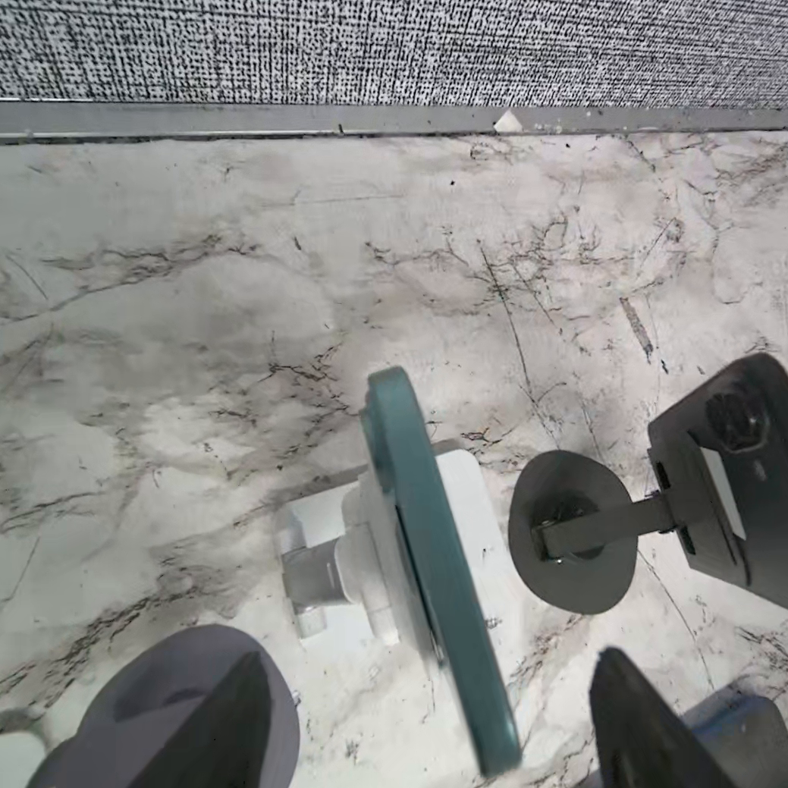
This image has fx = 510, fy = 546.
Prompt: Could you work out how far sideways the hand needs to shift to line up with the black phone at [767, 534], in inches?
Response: Right: 4.2 inches.

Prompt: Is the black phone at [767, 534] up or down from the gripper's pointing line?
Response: Down.

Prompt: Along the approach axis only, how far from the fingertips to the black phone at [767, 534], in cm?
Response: Approximately 6.0 centimeters.

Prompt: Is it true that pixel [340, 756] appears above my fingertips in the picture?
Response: No.

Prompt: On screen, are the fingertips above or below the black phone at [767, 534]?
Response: Below.

